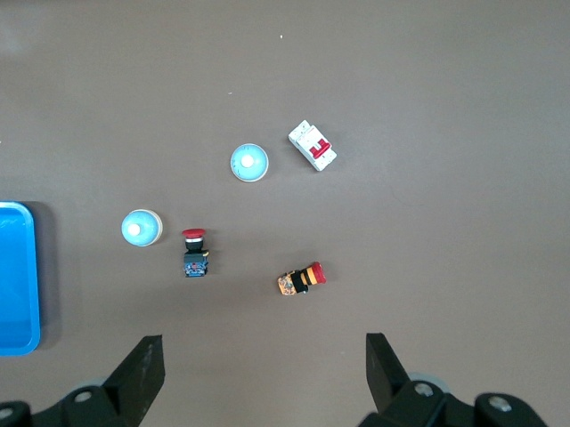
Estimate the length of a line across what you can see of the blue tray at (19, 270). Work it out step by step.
Actual size ≈ 25.5 cm
Edges: (20, 204), (20, 354)
Size in pixels = 354 − 204 = 150 px
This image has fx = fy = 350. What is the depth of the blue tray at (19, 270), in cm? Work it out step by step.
Depth = focal length × actual size / size in pixels = 350 × 25.5 / 150 = 59.5 cm
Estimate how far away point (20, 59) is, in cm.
58.0
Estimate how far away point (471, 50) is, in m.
0.579
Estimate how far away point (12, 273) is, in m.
0.600
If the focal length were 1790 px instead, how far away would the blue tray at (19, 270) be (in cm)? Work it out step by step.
Depth = focal length × actual size / size in pixels = 1790 × 25.5 / 150 = 304.3 cm
